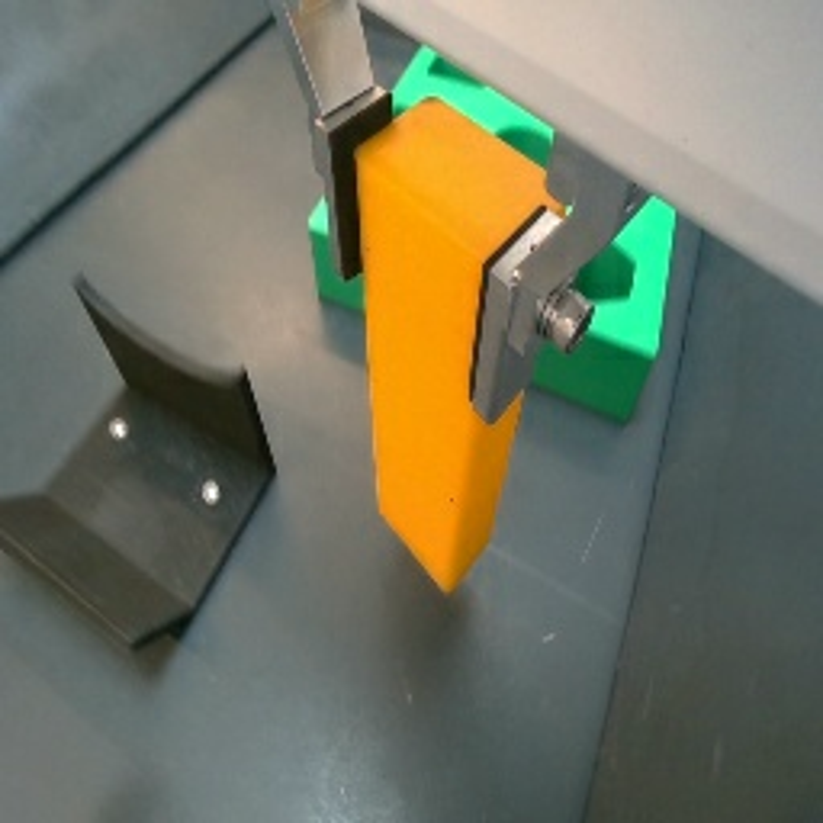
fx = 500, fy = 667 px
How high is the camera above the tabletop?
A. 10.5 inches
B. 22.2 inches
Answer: A
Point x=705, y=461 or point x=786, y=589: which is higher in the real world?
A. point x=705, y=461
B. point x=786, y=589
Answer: B
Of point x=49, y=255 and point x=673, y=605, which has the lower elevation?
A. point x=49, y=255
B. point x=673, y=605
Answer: A
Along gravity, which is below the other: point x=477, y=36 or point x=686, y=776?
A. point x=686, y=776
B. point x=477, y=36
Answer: A
